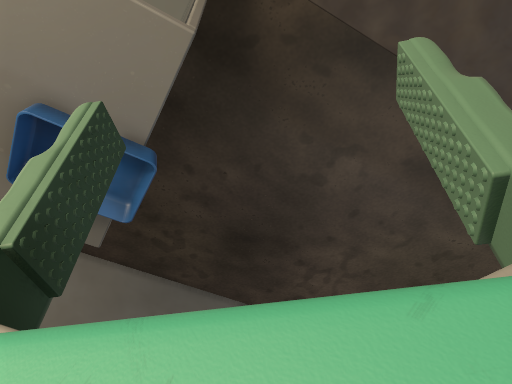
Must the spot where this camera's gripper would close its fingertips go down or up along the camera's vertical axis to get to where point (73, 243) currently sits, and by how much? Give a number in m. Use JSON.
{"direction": "down", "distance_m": 0.048}

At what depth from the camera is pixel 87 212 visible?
123mm

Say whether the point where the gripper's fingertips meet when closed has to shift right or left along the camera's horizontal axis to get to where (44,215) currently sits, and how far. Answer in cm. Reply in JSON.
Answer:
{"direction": "left", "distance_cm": 5.3}

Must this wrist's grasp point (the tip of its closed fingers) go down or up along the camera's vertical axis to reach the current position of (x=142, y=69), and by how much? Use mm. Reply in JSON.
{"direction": "up", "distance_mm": 100}

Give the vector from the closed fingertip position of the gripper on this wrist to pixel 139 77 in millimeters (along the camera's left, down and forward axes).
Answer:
(126, -93, 288)

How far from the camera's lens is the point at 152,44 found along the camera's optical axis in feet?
1.33

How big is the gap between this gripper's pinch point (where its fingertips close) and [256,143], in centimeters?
141.5

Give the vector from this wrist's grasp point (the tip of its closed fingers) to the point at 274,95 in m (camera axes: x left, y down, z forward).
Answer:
(-0.070, -0.316, 1.266)

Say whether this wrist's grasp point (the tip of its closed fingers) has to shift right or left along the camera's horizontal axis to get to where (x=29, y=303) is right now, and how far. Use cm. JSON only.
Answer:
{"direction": "left", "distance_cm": 5.4}

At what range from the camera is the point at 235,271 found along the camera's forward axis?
2.10m

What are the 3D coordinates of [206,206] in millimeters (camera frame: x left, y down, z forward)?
(226, 66, 1779)

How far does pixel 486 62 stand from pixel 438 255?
161.3 centimetres

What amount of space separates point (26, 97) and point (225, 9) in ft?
2.99

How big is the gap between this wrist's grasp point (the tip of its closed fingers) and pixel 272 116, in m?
1.35

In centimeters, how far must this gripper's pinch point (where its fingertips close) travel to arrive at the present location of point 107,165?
5.6

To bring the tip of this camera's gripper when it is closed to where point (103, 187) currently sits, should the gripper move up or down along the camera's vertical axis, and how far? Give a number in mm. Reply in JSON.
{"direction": "down", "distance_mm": 32}

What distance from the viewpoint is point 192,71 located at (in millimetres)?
1349

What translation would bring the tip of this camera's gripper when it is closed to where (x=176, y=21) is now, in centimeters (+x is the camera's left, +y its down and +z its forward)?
(7.8, -13.9, 25.1)

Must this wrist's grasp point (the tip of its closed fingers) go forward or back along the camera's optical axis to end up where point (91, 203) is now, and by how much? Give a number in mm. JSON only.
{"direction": "back", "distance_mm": 18}

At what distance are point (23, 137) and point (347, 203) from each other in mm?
1477
